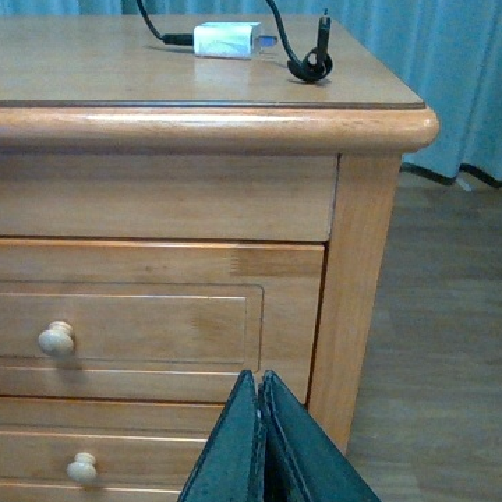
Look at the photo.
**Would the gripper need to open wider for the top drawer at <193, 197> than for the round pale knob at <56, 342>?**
yes

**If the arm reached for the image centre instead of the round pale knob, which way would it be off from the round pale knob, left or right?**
right

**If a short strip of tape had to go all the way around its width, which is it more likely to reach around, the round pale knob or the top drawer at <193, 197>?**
the round pale knob

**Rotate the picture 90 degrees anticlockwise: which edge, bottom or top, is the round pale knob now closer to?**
bottom

